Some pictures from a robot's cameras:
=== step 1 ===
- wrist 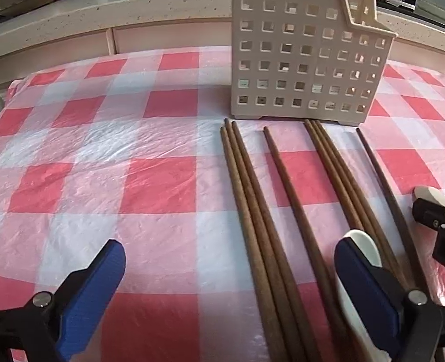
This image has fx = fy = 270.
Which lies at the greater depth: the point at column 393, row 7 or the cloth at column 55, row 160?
The point at column 393, row 7.
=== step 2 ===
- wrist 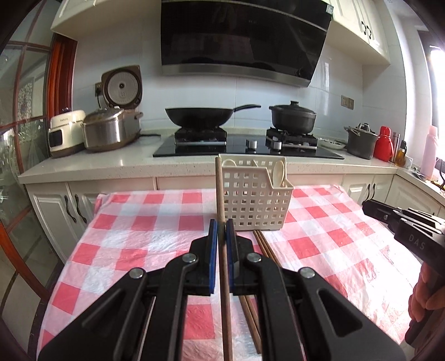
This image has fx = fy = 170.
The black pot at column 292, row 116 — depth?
69.7 cm.
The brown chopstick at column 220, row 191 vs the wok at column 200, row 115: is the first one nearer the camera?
Yes.
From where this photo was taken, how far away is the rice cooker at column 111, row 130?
60.6 cm.
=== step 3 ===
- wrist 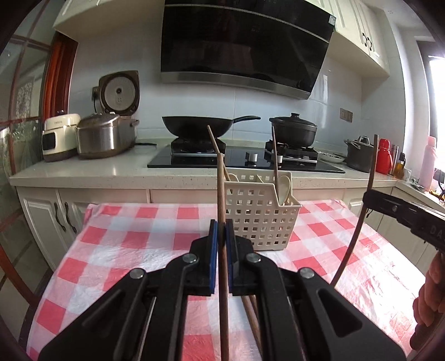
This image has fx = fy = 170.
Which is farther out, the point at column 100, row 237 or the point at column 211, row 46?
The point at column 211, row 46.
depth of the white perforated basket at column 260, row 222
29.4 cm.
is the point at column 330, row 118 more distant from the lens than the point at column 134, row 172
Yes.
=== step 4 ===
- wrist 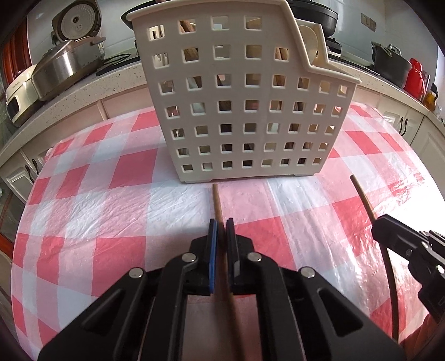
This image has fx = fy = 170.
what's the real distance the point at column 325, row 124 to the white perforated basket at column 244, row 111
6.6 cm.
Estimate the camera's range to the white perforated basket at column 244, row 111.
10.5 cm.
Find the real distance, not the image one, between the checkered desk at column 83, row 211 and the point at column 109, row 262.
7.7 cm.
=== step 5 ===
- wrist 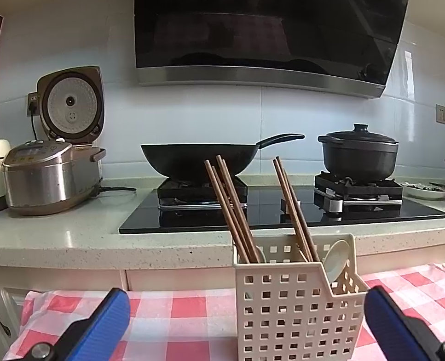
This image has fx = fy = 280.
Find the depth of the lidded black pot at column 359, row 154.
69.6 cm.
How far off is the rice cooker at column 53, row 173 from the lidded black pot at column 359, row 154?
80.1 cm.
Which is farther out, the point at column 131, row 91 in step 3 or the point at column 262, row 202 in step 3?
The point at column 131, row 91 in step 3.
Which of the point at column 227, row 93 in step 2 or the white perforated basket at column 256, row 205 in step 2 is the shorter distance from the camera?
The white perforated basket at column 256, row 205 in step 2.
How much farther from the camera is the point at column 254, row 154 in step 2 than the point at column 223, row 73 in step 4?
50.1 cm.
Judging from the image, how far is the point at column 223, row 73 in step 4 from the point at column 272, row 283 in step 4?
10.9 cm.
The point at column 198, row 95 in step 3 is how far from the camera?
91.7 cm.
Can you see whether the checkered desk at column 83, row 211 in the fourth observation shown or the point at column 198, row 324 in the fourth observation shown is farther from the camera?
The checkered desk at column 83, row 211 in the fourth observation shown.
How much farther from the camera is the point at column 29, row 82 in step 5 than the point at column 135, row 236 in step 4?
80.6 cm.
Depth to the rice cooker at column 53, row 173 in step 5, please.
63.7 cm.
